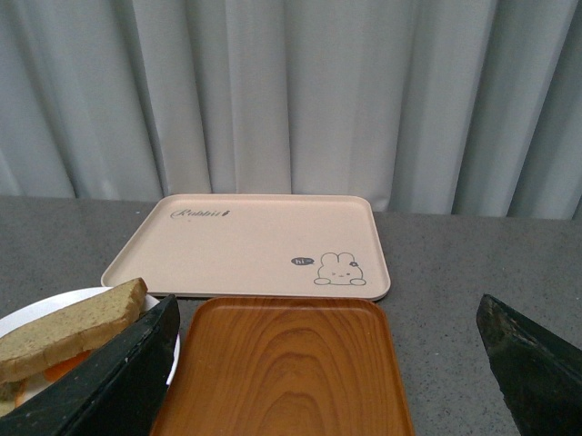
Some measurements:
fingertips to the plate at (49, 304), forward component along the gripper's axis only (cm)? Approx. 22.5 cm
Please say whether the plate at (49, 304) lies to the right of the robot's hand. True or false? False
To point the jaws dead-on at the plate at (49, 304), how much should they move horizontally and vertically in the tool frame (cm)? 28.1 cm left, 21.2 cm down
